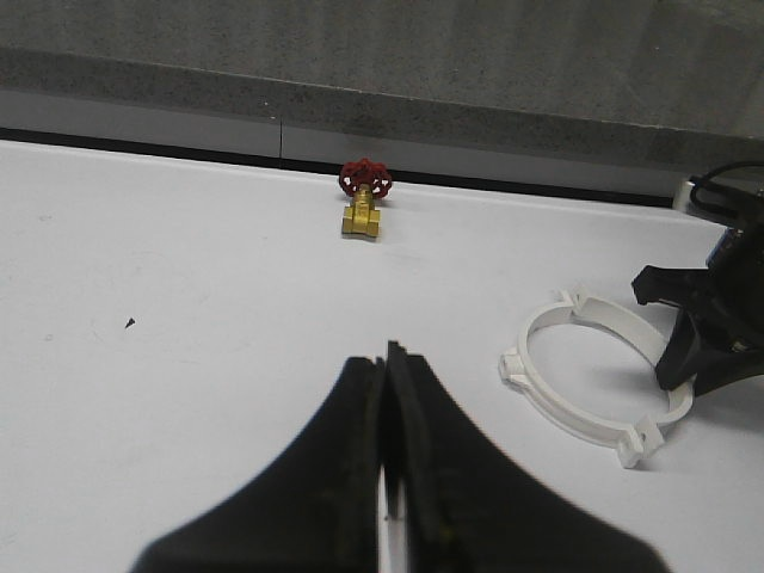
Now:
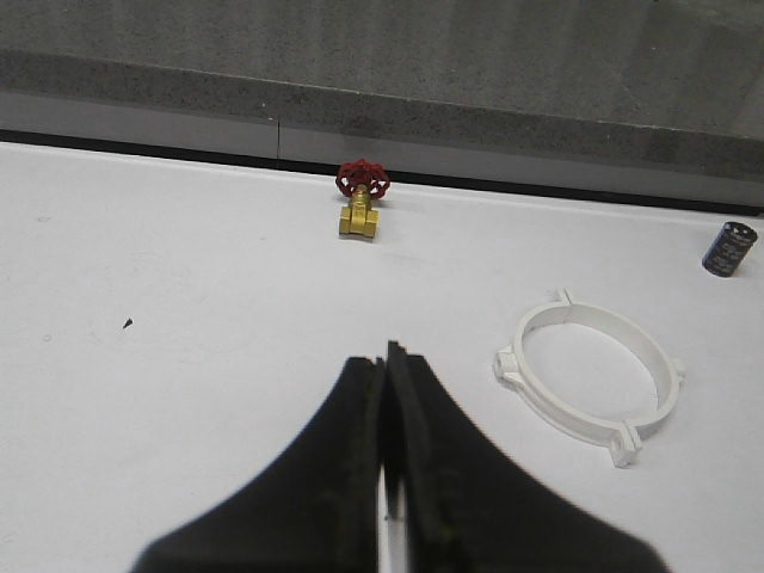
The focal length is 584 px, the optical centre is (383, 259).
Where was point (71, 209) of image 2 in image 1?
[72, 208]
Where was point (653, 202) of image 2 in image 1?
[657, 202]
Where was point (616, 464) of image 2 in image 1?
[623, 466]
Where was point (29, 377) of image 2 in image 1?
[30, 377]
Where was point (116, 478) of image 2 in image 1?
[118, 478]
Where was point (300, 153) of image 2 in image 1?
[302, 152]
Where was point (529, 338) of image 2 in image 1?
[533, 339]
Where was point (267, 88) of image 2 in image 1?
[270, 87]
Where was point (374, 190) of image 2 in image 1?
[376, 189]
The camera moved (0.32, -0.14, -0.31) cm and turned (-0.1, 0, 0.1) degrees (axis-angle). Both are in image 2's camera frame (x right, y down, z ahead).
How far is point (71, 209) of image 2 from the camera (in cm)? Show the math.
Same point in image 1: (72, 208)
Lens distortion: small
Corrected for the turn = (72, 208) rotated by (0.1, 0, -0.1) degrees = (72, 208)
Parallax in x = 72 − 71 = 1 px, too small to triangulate
Depth by eye ≈ 51.7 cm
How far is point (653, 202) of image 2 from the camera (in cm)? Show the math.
Same point in image 1: (657, 202)
Lens distortion: small
Corrected for the turn = (657, 202) rotated by (0.1, 0, -0.1) degrees = (657, 200)
Parallax in x = 657 − 653 = 4 px, too small to triangulate
Depth by eye ≈ 64.7 cm
